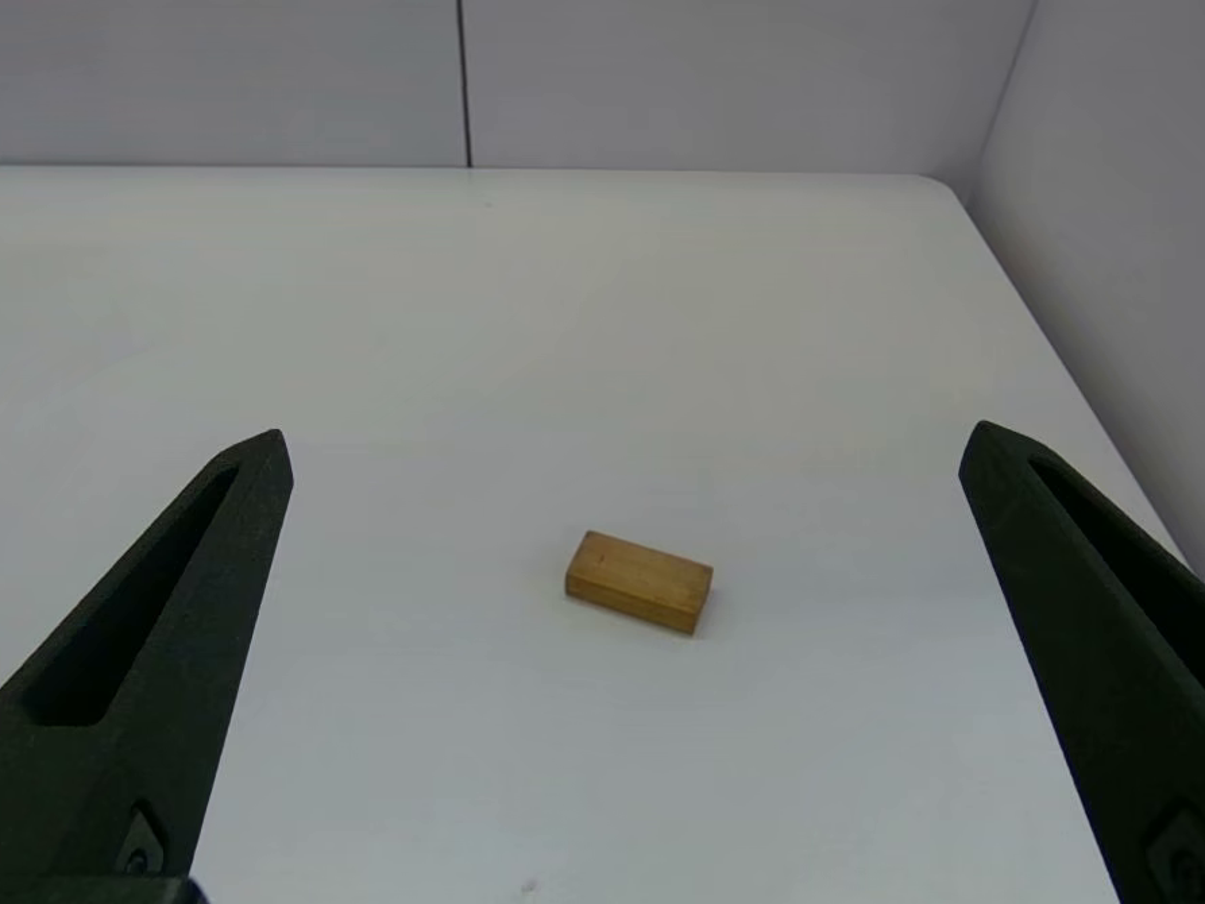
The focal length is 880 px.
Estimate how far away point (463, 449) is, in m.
0.44
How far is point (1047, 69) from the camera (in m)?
0.55
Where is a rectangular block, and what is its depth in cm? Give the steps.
Location: (637, 579)
Edges: (572, 561), (705, 603)
Apparent size = √((705 − 572)² + (603 − 561)²) = 139 px
True size ≈ 5.7 cm
Depth = focal length × true size / apparent size = 880 × 5.7 / 139 = 36.1 cm
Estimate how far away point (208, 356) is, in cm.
50.0
